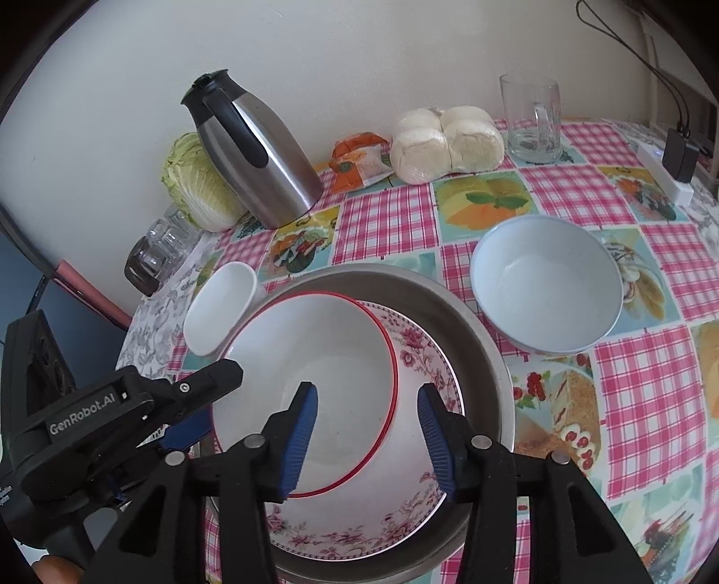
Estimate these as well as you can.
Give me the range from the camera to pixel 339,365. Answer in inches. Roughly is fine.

8

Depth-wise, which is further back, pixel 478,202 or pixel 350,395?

pixel 478,202

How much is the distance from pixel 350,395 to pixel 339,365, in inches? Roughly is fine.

1

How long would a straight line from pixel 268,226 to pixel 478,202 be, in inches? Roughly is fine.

13

